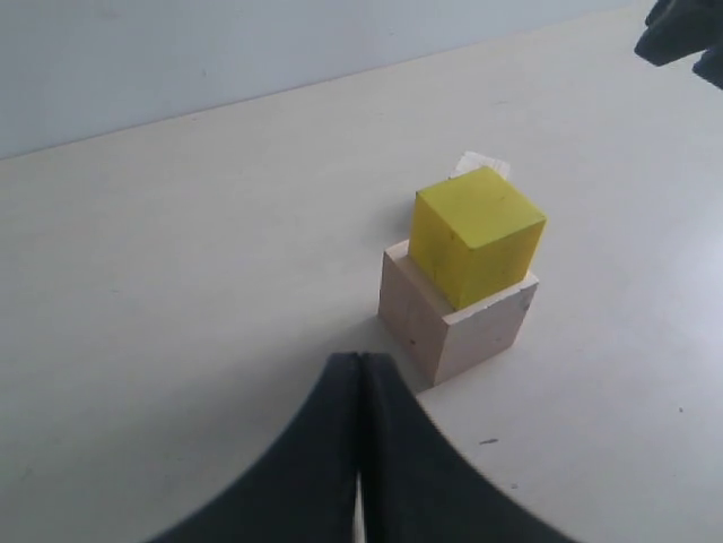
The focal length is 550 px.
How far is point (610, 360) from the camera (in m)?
0.442
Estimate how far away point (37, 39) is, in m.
0.522
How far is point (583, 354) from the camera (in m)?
0.444
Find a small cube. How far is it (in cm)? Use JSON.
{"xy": [447, 339], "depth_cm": 37.4}
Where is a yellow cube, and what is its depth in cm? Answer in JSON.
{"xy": [476, 226], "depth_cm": 33.5}
